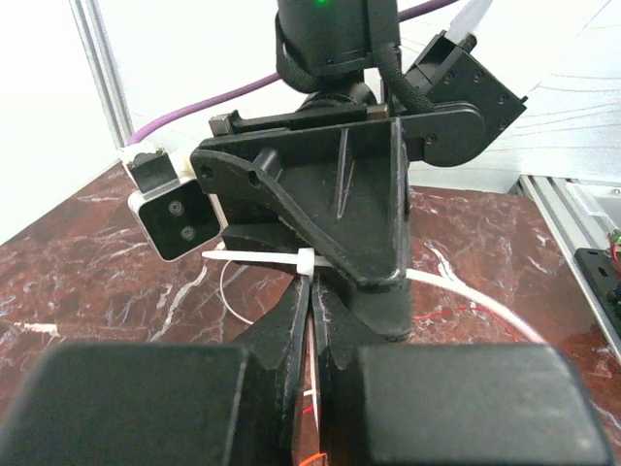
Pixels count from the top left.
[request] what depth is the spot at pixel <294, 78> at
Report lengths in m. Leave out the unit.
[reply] 0.191
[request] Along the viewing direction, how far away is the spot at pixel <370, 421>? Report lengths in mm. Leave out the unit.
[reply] 31
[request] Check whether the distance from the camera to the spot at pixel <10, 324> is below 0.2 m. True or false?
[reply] false
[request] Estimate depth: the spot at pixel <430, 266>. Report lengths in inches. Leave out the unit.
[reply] 17.5
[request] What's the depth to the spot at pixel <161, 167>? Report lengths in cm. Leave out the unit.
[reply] 21.3
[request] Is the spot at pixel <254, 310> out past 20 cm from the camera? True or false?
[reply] true
